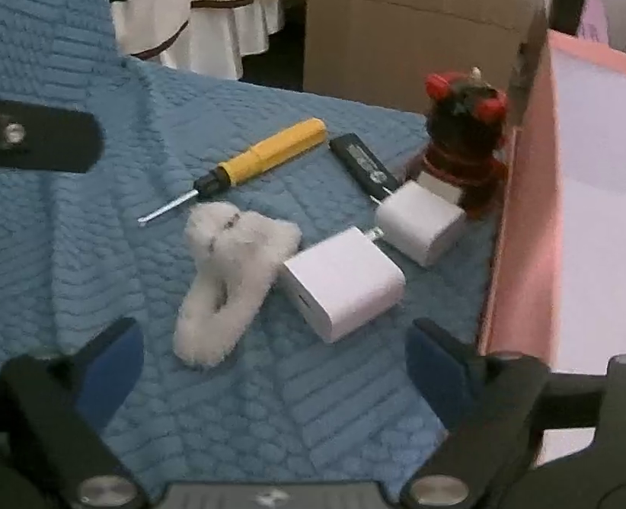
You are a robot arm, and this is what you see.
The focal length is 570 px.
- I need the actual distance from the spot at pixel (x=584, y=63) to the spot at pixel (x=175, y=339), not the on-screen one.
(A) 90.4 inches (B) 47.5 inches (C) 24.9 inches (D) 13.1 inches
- (D)
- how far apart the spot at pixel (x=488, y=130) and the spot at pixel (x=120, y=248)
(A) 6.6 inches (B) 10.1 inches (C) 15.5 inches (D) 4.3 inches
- (B)
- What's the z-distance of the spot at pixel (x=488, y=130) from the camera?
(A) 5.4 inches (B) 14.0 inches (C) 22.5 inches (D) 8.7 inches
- (B)
